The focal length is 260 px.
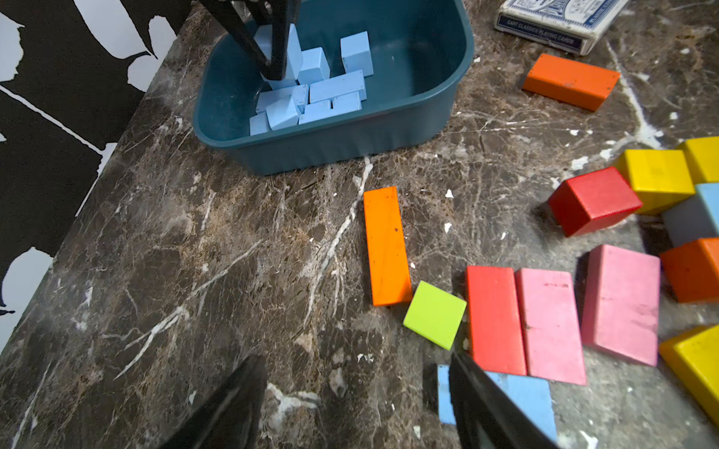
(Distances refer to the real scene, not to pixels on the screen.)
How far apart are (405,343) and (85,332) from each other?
0.313 m

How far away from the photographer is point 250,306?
0.223 meters

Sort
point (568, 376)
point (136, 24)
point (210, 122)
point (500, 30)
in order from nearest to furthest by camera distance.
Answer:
point (568, 376), point (210, 122), point (500, 30), point (136, 24)

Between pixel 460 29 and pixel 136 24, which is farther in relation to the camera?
pixel 136 24

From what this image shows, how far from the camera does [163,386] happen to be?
213mm

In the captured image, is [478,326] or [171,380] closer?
[478,326]

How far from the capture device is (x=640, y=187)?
0.163 m

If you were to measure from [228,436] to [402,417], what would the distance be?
0.444 ft

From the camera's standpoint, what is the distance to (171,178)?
0.998ft

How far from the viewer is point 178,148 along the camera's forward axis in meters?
0.322

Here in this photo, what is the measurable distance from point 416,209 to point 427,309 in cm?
8.5

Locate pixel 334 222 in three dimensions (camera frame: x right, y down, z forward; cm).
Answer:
(-2.4, -0.2, 23.5)

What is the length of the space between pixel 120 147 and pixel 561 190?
51.4cm

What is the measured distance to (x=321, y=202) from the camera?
24.5 cm

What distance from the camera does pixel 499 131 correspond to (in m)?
0.231

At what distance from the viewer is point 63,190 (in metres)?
0.326

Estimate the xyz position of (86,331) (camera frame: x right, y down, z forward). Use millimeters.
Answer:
(-273, 100, 250)

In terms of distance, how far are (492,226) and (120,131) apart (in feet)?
1.717

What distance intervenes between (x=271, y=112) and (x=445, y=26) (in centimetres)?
18.1

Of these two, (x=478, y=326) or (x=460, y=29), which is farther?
(x=460, y=29)

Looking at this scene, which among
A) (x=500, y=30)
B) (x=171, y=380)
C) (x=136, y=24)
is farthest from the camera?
(x=136, y=24)

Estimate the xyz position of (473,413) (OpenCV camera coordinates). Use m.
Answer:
(0.034, 0.054, 0.080)

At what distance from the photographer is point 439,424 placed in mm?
166
